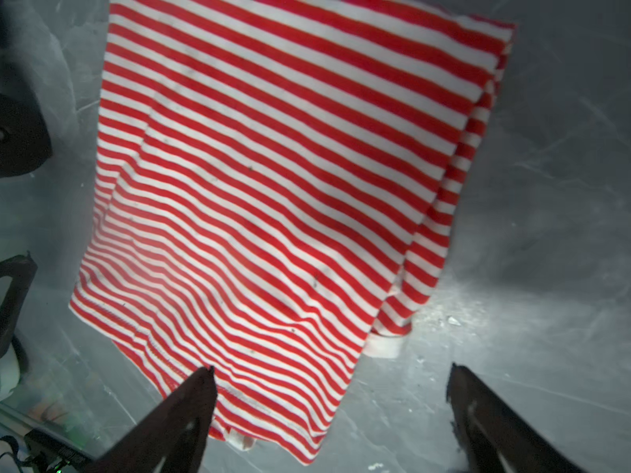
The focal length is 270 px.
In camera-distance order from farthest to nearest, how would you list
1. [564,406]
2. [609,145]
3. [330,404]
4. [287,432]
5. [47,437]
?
[47,437] → [287,432] → [330,404] → [564,406] → [609,145]

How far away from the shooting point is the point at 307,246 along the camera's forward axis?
0.474 feet

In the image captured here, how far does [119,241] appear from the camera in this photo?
0.660 ft

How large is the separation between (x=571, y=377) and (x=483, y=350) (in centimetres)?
3.7

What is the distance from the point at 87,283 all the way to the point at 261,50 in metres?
0.221

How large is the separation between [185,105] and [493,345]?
20.0 centimetres

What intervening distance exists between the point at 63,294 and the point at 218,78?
0.918ft

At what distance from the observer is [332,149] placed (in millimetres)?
127

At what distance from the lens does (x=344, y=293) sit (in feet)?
0.458

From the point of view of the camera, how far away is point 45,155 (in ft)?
0.749

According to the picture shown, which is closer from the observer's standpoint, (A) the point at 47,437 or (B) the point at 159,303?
(B) the point at 159,303

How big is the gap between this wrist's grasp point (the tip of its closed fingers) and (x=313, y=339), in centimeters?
6.1

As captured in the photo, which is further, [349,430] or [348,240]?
[349,430]

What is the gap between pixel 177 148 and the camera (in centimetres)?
15.7

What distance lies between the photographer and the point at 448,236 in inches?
4.82

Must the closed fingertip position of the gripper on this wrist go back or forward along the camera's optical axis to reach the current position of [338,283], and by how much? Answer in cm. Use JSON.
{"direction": "forward", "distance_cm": 4.5}

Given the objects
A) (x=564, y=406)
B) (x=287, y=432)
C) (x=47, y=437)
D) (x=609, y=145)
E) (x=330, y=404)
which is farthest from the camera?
(x=47, y=437)

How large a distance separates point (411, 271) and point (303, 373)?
0.303ft

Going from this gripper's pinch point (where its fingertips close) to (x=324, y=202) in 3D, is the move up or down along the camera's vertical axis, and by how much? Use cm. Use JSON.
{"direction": "up", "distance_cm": 6.4}

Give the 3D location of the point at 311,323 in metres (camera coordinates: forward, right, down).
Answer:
(0.153, -0.001, 0.046)

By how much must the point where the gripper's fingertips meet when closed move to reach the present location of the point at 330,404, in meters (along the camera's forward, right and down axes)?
(0.070, 0.006, 0.049)

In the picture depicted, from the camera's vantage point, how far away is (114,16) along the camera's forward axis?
5.86 inches

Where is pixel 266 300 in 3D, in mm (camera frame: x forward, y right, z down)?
(162, -28, 35)

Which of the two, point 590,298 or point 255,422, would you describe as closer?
point 590,298

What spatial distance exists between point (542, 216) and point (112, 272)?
0.278 m

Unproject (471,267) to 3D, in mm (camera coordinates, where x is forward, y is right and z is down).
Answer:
(125, 76, 14)

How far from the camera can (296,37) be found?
119 millimetres
